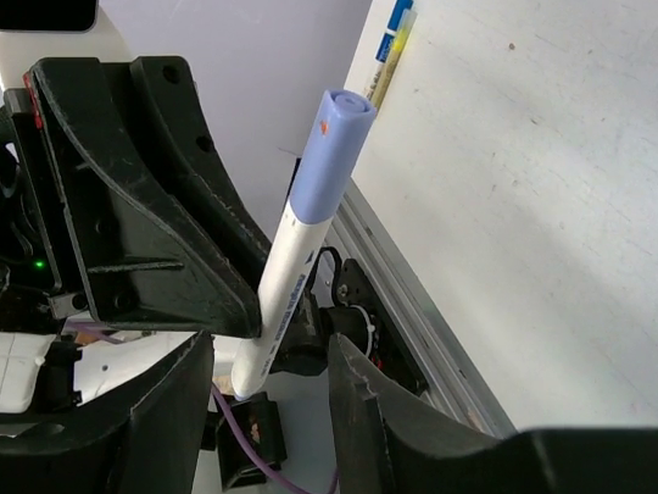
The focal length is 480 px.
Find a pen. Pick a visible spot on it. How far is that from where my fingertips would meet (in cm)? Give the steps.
Where the fingertips would meet: at (270, 343), depth: about 14.9 cm
Pen: at (345, 115), depth: about 9.9 cm
Forward = object depth - fingertip depth = 9.9 - 14.9 = -5.0 cm
Right of the fingertips: about 1.8 cm
Down from the fingertips: about -5.3 cm
Distance = sqrt(forward^2 + right^2 + down^2) = sqrt((-5.0)^2 + 1.8^2 + (-5.3)^2) = 7.5 cm
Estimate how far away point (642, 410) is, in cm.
27.2
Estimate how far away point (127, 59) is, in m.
0.205
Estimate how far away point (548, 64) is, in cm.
33.2
